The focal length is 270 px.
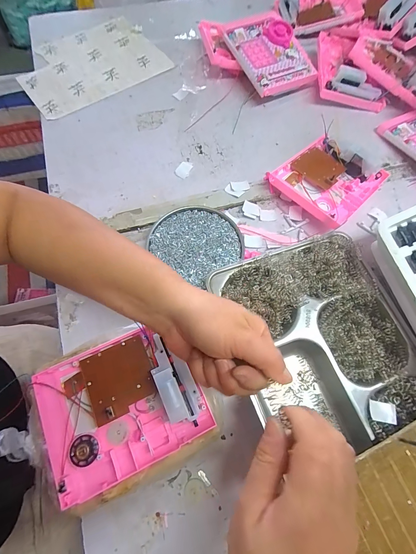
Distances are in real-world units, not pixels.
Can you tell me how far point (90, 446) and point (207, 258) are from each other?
258mm

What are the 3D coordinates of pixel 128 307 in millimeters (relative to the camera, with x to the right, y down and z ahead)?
(-76, 30, 259)

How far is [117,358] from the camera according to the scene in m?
0.309

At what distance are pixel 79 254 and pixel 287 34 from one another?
0.561 metres

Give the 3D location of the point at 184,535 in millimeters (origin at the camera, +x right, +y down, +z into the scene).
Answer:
(-25, 271, 284)

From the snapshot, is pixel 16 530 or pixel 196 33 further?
pixel 196 33

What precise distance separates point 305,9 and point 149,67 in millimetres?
374

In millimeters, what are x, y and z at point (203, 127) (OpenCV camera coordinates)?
(-7, -274, 497)

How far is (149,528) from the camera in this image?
0.286 m

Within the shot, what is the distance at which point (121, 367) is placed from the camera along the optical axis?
0.305m

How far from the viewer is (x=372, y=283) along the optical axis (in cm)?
35.2

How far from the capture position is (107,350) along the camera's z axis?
31.2 cm

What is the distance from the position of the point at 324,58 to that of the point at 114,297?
2.023 ft

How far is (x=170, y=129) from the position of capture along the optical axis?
19.38 inches

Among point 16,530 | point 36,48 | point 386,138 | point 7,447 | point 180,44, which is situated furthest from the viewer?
point 180,44

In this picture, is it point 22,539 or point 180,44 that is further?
point 180,44

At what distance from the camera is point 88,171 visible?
17.69 inches

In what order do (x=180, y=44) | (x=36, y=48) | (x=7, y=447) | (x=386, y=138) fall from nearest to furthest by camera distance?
1. (x=7, y=447)
2. (x=386, y=138)
3. (x=36, y=48)
4. (x=180, y=44)

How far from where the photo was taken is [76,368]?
1.021 ft

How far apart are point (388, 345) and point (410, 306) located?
7.1 centimetres

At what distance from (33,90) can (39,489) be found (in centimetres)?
66.9

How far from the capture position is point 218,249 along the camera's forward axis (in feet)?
1.280

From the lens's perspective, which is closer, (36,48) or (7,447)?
(7,447)
